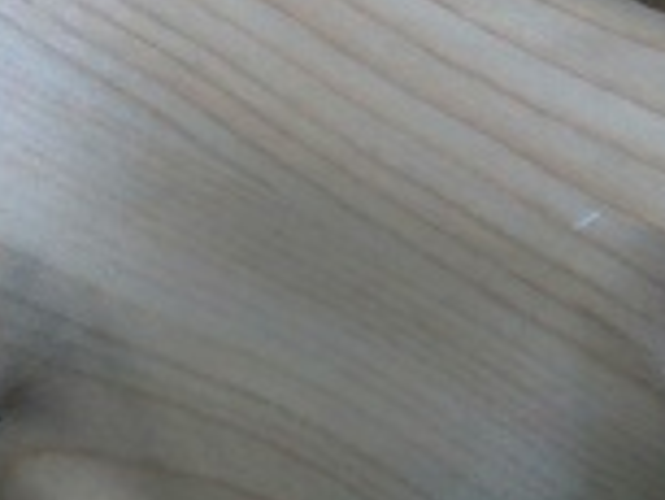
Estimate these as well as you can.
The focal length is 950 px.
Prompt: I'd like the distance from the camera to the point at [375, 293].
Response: It's about 0.110 m away.

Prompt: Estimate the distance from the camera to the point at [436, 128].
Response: 0.121 m.

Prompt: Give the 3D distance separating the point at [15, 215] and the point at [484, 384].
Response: I'd say 0.058 m.

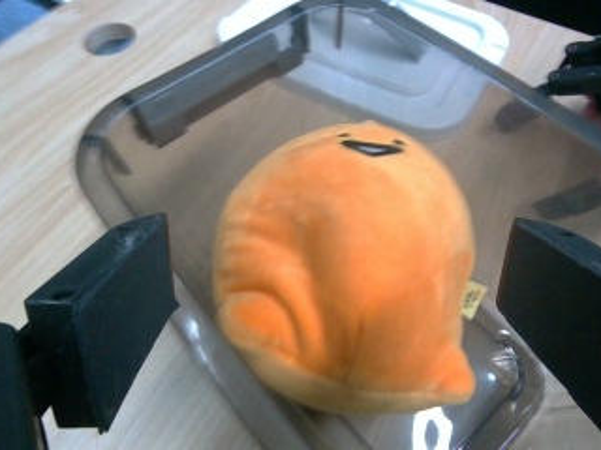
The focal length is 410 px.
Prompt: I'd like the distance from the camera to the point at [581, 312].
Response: It's about 0.075 m away.

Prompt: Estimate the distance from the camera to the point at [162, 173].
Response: 0.312 m.

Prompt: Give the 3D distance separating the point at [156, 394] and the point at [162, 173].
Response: I'd say 0.160 m.

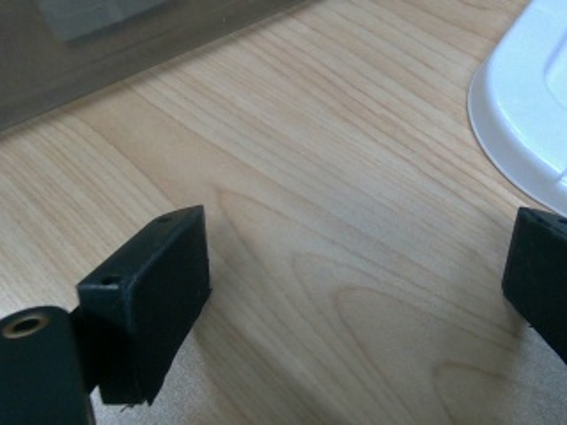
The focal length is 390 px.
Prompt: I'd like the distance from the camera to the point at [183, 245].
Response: It's about 0.079 m away.

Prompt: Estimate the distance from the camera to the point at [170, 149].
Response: 0.127 m.

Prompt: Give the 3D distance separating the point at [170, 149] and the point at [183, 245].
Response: I'd say 0.058 m.

